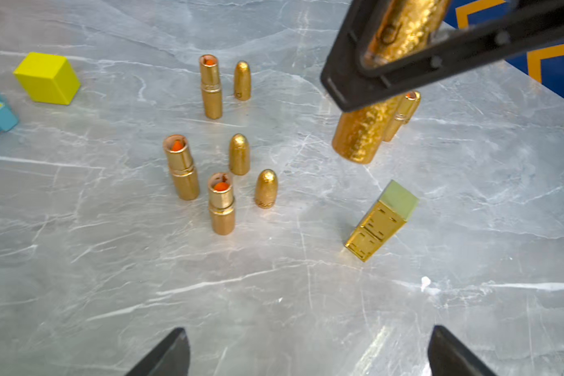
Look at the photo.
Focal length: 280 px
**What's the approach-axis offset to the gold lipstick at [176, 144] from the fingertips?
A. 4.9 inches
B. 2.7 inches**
A. 4.9 inches

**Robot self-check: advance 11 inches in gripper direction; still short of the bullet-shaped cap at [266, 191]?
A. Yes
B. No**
B. No

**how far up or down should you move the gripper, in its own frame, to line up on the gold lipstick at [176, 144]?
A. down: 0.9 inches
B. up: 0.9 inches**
B. up: 0.9 inches

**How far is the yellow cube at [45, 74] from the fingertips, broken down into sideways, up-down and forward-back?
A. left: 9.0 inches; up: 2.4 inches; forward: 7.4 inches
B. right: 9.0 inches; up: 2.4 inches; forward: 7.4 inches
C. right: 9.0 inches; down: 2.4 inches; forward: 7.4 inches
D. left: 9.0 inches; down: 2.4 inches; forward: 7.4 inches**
A. left: 9.0 inches; up: 2.4 inches; forward: 7.4 inches

